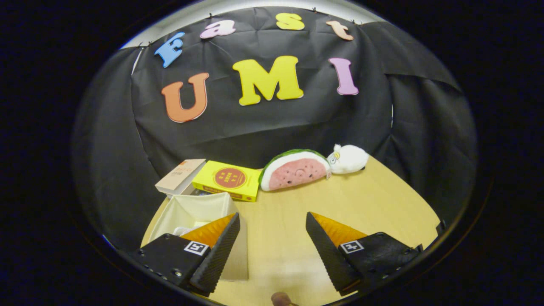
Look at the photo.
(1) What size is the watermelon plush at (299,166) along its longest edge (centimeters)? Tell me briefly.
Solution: At its longest, the watermelon plush at (299,166) measures roughly 27.6cm.
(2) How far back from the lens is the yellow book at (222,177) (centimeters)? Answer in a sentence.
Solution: From where the picture was taken, the yellow book at (222,177) is about 51.3cm away.
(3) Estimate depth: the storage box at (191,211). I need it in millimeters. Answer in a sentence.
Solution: Relative to the camera, the storage box at (191,211) sits at a depth of 327mm.
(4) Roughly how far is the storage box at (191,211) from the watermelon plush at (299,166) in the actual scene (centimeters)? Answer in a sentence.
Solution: Measured point to point, the storage box at (191,211) and the watermelon plush at (299,166) are 41.6cm apart.
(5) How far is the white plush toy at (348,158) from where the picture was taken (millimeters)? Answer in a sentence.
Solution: The range from the camera to the white plush toy at (348,158) is 522mm.
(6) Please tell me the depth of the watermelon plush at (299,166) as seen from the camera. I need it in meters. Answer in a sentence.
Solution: In this image, the depth of the watermelon plush at (299,166) is roughly 0.506m.
